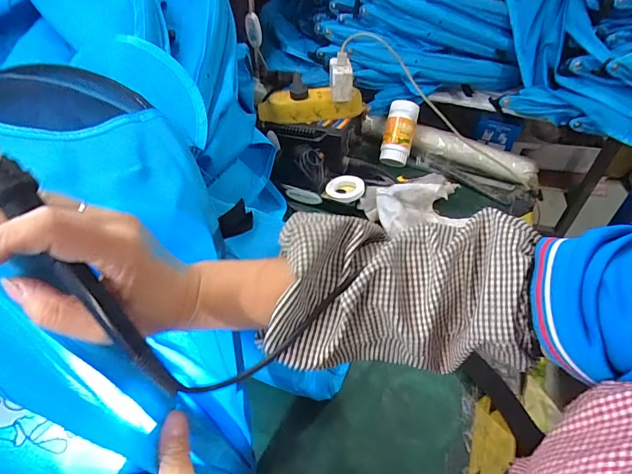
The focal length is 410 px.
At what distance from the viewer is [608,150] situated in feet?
3.18

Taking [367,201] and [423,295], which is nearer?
[423,295]

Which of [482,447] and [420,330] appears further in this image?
[482,447]

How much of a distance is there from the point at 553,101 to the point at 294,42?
47.9cm

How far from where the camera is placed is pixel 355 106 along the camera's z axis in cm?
68.4

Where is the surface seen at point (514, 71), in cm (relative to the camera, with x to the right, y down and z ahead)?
(37.8, -31.5, 75.7)

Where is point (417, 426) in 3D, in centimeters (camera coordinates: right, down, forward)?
(10.7, 19.9, 42.4)

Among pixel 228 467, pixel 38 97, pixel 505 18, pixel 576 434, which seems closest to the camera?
pixel 576 434

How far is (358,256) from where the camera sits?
0.31 meters

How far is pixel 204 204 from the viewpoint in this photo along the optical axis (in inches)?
14.47

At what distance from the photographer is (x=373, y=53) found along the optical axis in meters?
0.71

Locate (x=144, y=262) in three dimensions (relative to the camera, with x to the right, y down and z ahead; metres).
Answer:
(-0.094, 0.014, 0.233)

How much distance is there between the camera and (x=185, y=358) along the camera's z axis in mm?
299

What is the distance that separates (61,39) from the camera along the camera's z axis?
0.50 m

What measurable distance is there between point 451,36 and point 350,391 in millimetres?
616

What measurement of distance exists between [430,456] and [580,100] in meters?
0.62

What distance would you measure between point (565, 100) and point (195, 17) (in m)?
0.60

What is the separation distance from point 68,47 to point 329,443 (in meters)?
0.53

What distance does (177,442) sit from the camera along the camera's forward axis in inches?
11.13

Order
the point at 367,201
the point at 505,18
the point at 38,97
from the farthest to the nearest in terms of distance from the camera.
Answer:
the point at 505,18 > the point at 367,201 > the point at 38,97

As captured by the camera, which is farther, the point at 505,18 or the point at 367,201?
the point at 505,18

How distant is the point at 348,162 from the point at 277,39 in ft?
0.94

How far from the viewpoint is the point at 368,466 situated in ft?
1.30
